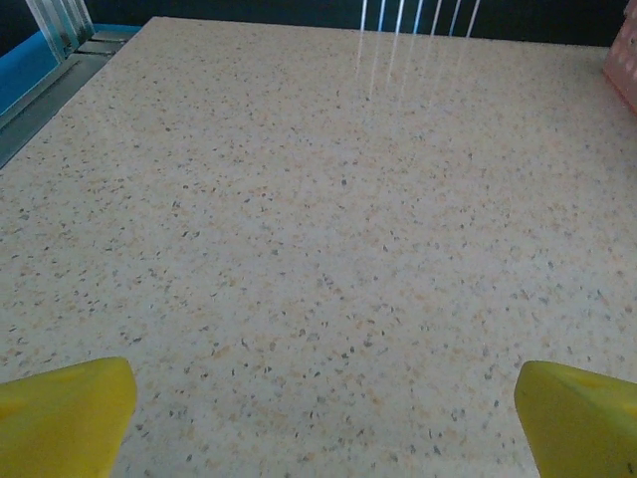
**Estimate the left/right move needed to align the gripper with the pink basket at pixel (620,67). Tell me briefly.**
Roughly 25.5 cm to the right.

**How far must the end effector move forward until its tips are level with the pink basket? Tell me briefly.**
About 30.1 cm.

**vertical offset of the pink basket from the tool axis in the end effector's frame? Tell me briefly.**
Just 5.4 cm up.

